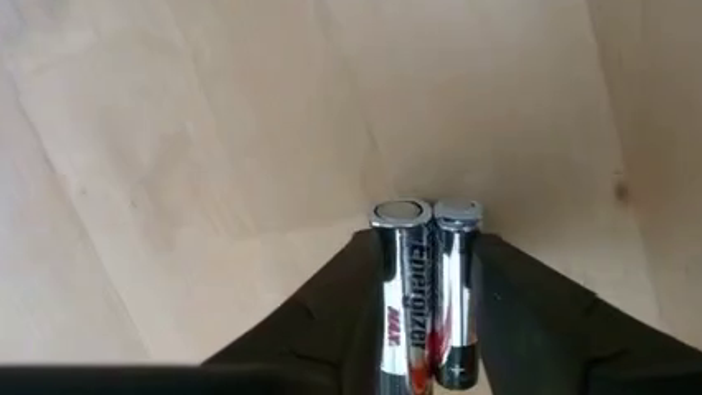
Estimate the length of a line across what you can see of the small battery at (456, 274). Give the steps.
Actual size ~ 3.9 cm
Edge pixels: (455, 389), (458, 200)
Apparent size = sqrt((458 - 455)**2 + (389 - 200)**2) = 189 px
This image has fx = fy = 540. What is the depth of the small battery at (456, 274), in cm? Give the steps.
Distance = focal length * actual size / apparent size = 540 * 3.9 / 189 = 11.1 cm
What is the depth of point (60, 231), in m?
0.158
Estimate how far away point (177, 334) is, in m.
0.157
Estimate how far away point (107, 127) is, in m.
0.139
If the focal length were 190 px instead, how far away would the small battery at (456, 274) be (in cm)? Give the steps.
Distance = focal length * actual size / apparent size = 190 * 3.9 / 189 = 3.9 cm
